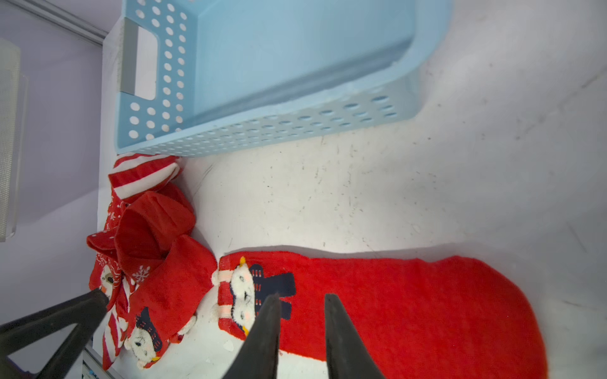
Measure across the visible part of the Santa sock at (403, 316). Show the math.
Actual size ≈ 24.8 cm
Opposite edges: (220, 312), (535, 320)
Size in the image = √((535 - 220)² + (320 - 312)²) = 315 px
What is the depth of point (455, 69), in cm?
13.7
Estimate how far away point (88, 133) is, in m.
0.537
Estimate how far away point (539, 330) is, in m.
0.107
